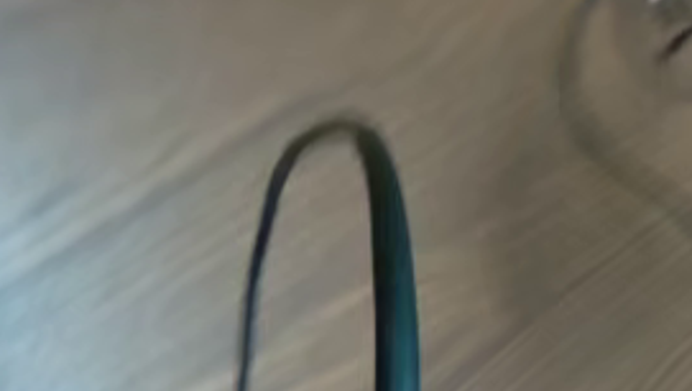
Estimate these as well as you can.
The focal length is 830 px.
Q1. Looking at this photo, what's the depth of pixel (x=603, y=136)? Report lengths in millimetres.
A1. 640

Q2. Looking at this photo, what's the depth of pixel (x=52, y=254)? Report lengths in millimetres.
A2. 423

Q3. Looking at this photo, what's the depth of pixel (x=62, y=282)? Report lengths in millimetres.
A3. 421

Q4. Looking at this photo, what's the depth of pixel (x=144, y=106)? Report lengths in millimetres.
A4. 468

